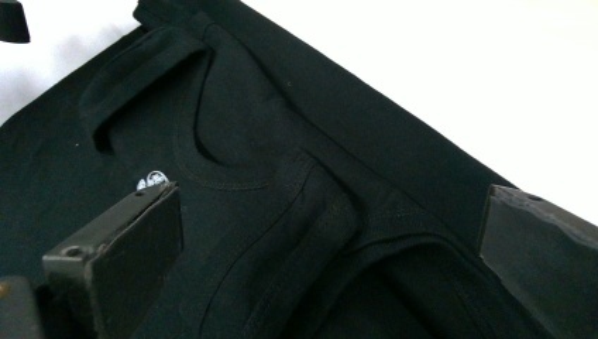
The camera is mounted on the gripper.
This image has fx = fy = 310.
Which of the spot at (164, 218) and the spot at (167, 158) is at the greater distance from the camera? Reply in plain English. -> Of the spot at (164, 218) and the spot at (167, 158), the camera is farther from the spot at (167, 158).
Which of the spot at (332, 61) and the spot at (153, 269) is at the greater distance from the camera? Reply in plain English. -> Of the spot at (332, 61) and the spot at (153, 269), the camera is farther from the spot at (332, 61).
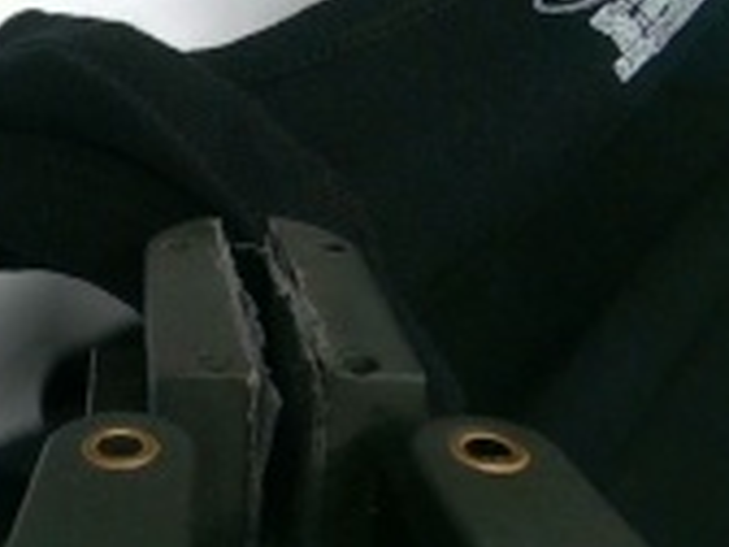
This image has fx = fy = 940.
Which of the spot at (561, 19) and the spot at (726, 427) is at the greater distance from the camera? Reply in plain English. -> Of the spot at (561, 19) and the spot at (726, 427), the camera is farther from the spot at (726, 427).
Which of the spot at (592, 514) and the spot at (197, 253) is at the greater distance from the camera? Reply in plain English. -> Of the spot at (592, 514) and the spot at (197, 253), the camera is farther from the spot at (197, 253).
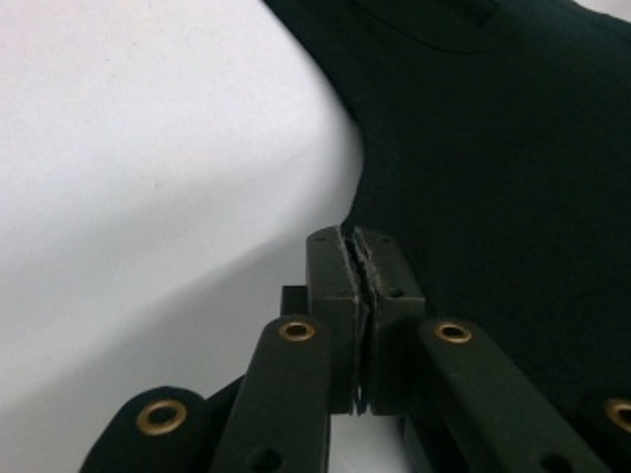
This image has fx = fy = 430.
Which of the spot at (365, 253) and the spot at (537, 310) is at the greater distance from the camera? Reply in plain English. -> Of the spot at (365, 253) and the spot at (537, 310), the camera is farther from the spot at (537, 310).
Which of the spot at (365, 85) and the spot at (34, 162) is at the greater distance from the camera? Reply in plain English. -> Of the spot at (365, 85) and the spot at (34, 162), the camera is farther from the spot at (365, 85).
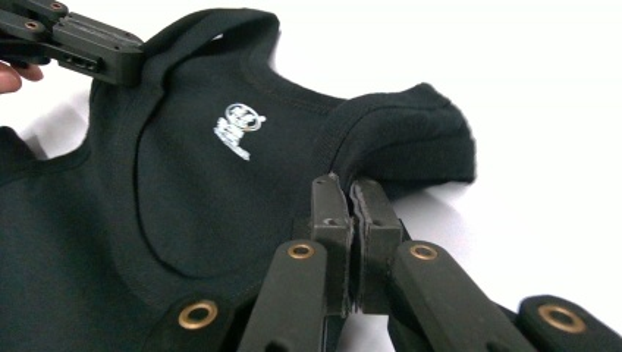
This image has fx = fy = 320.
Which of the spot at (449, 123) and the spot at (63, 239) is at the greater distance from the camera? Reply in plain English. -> Of the spot at (449, 123) and the spot at (63, 239), the camera is farther from the spot at (63, 239).
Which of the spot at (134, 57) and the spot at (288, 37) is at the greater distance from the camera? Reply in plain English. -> Of the spot at (134, 57) and the spot at (288, 37), the camera is farther from the spot at (288, 37).
